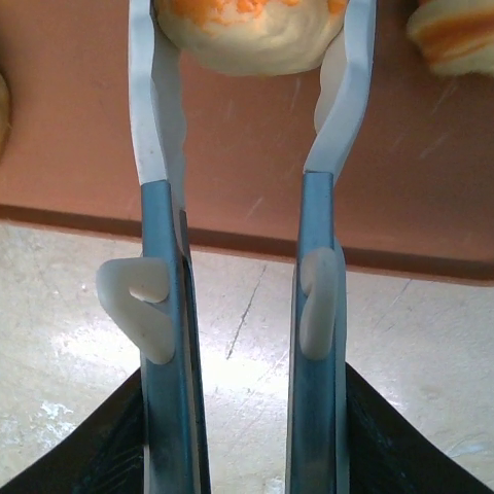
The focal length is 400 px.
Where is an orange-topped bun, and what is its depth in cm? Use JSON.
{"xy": [234, 36], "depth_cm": 10.1}
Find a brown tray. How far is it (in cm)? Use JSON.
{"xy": [451, 189], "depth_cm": 17.6}
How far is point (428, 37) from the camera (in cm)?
15.3
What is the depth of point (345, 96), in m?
0.090
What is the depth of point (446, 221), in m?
0.178
